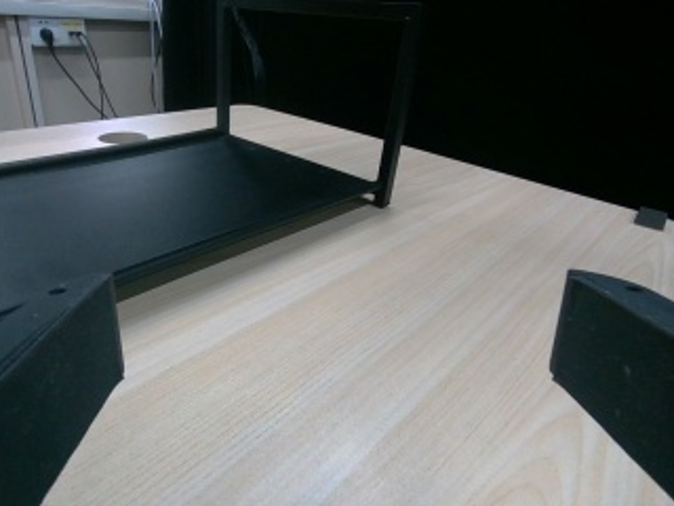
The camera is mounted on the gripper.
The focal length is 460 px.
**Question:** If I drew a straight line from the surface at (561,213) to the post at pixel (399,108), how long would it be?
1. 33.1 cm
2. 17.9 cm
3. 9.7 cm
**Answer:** 2. 17.9 cm

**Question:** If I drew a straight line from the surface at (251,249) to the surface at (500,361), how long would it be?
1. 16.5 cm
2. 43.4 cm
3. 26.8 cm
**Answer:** 1. 16.5 cm

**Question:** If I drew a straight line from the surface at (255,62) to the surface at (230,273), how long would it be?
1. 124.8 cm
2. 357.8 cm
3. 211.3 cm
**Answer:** 1. 124.8 cm

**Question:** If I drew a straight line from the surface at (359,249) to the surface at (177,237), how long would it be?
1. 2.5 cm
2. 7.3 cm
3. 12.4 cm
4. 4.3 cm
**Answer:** 3. 12.4 cm

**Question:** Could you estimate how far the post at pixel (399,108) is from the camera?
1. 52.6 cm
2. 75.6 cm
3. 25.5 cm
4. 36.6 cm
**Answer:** 4. 36.6 cm

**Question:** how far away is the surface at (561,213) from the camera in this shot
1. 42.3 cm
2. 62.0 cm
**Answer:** 1. 42.3 cm

